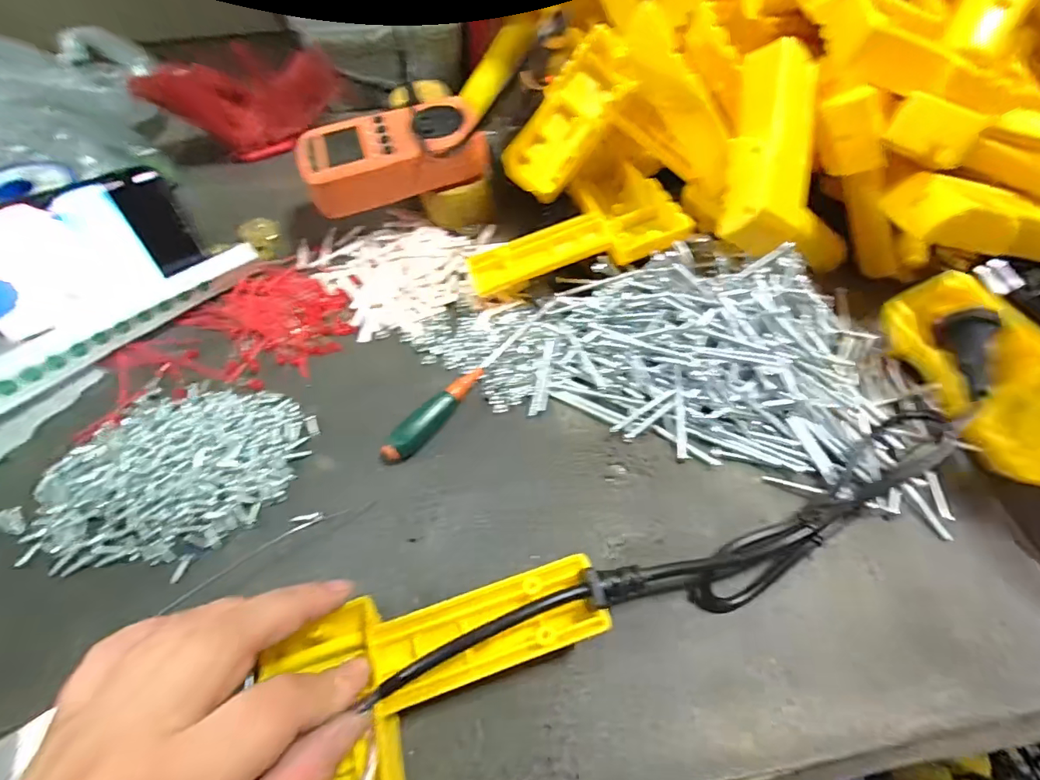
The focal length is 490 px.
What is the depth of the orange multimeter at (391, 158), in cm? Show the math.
Edge pixels: (302, 180), (484, 131)
Physical size ~ 13.6 cm
Apparent size = sqrt((484 - 302)**2 + (180 - 131)**2) = 188 px
Depth = focal length * physical size / apparent size = 490 * 13.6 / 188 = 35.4 cm
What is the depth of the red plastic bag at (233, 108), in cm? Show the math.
Edge pixels: (160, 107), (324, 55)
Physical size ~ 15.5 cm
Apparent size = sqrt((324 - 160)**2 + (107 - 55)**2) = 172 px
Depth = focal length * physical size / apparent size = 490 * 15.5 / 172 = 44.2 cm
